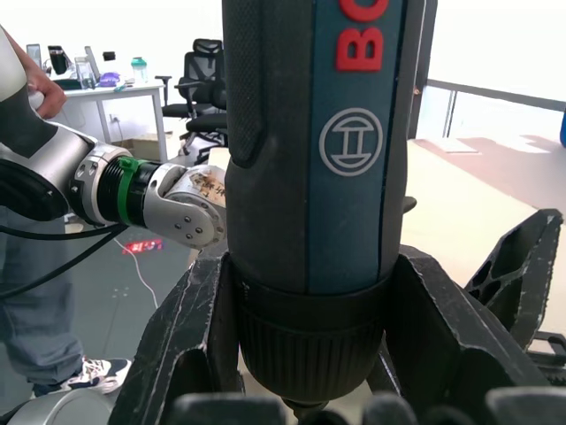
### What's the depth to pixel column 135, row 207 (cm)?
around 26.0 cm

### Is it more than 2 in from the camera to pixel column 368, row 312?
yep

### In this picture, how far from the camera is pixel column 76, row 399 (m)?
around 0.287 m

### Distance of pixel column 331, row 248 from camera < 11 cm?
yep

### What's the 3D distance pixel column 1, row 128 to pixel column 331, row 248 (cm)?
around 27.5 cm

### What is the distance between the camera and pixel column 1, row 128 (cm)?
around 23.7 cm

